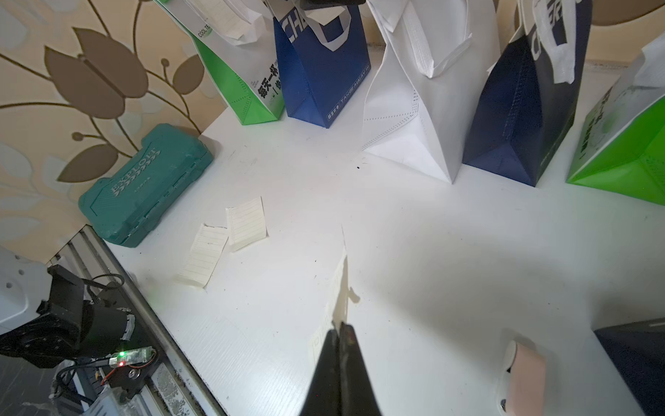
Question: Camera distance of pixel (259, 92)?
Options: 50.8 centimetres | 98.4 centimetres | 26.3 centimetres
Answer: 50.8 centimetres

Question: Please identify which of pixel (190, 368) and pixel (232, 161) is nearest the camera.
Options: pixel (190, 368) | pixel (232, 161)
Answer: pixel (190, 368)

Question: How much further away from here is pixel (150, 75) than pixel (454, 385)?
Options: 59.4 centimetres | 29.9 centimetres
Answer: 29.9 centimetres

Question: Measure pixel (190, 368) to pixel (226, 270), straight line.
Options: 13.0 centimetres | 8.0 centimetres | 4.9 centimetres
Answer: 13.0 centimetres

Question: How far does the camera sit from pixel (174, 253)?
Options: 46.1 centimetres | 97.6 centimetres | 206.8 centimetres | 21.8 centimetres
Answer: 46.1 centimetres

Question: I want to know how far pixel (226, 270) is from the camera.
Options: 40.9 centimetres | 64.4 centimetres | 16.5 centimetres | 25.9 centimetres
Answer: 40.9 centimetres

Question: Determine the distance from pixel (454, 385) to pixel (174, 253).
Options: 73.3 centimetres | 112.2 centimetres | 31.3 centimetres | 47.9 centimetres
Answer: 47.9 centimetres

